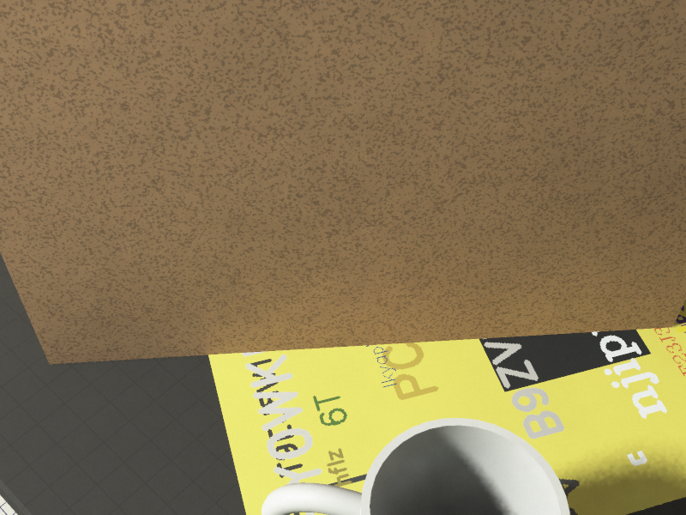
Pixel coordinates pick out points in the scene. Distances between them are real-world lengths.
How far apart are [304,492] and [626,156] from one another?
175 millimetres

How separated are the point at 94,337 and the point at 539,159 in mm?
213

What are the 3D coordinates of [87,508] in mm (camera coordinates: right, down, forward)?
(-107, 105, 369)

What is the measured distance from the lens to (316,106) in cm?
31.1

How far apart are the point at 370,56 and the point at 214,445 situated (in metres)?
0.188

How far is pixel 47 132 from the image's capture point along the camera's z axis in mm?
311

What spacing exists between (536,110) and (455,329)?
13.3 centimetres

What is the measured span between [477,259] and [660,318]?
108 mm

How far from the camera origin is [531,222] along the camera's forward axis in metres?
0.365

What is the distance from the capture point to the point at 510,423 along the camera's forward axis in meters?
0.395

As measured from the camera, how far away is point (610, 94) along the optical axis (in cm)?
31.7

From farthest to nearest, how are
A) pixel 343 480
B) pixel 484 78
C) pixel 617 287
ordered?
pixel 617 287, pixel 343 480, pixel 484 78

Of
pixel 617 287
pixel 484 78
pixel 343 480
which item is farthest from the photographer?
pixel 617 287

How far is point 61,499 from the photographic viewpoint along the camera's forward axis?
37.1 cm

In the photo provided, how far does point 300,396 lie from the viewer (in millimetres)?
404

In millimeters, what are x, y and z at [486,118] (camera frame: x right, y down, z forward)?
(52, -50, 321)

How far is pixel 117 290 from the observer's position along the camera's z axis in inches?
14.90

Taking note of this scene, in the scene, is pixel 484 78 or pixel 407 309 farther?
pixel 407 309

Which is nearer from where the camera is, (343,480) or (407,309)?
(343,480)

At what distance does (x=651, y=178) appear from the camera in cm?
35.1

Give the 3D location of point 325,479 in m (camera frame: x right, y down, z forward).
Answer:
(-0.008, 0.095, 0.377)

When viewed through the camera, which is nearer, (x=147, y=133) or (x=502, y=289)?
(x=147, y=133)

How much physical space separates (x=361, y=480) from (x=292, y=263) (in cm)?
9.7
